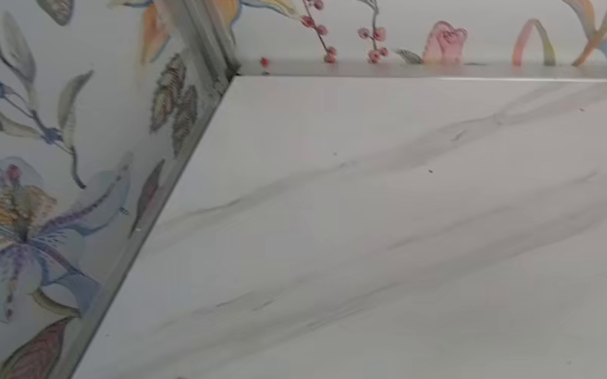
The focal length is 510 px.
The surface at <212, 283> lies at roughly 47.4 cm from the camera.
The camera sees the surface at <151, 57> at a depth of 59.7 cm.
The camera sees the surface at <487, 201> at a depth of 44.3 cm.
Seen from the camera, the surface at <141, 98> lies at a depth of 59.3 cm.
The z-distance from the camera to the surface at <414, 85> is 55.8 cm.
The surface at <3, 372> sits 48.8 cm from the camera.
